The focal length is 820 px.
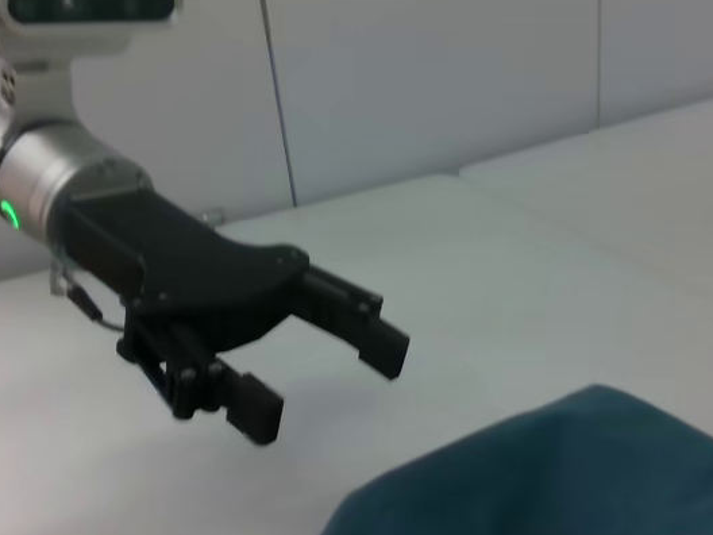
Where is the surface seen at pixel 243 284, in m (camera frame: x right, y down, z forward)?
(-0.048, 0.007, 0.347)

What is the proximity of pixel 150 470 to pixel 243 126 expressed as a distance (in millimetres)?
452

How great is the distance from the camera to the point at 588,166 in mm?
869

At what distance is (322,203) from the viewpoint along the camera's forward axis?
2.884 ft

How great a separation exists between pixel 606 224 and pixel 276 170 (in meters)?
0.346

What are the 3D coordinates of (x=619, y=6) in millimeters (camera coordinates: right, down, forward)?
(299, -298, 957)

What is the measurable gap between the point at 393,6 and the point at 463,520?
602 millimetres

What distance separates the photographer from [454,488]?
427 mm

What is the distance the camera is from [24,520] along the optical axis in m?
0.451

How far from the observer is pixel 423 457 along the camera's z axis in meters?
0.455

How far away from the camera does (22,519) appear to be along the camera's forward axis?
45.3cm

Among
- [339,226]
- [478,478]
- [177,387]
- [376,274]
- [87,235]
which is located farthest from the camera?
[339,226]

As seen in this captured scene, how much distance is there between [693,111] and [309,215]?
49.1 centimetres

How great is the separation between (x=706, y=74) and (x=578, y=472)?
2.526 feet

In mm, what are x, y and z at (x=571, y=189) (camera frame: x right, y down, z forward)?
(212, -76, 817)

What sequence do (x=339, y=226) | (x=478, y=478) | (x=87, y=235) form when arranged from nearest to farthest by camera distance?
1. (x=87, y=235)
2. (x=478, y=478)
3. (x=339, y=226)

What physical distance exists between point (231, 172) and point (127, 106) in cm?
12.3

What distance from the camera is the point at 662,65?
100.8 centimetres

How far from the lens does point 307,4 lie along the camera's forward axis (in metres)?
0.825

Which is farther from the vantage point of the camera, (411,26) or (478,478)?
(411,26)

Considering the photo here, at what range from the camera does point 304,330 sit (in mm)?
619

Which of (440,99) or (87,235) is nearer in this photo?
(87,235)
